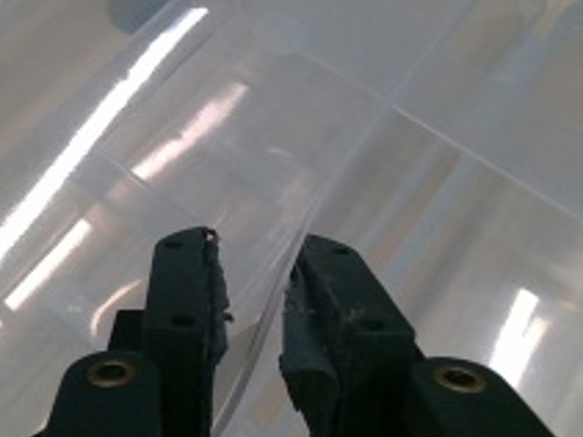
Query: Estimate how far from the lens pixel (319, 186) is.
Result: That's 308 millimeters.
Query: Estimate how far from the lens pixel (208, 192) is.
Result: That's 295 millimeters.
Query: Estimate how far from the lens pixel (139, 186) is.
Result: That's 290 millimeters.
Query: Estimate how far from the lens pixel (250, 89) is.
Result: That's 329 millimeters.
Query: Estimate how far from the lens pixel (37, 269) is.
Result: That's 261 millimeters.
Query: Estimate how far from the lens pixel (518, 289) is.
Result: That's 299 millimeters.
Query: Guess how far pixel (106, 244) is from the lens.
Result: 273 millimeters, roughly.
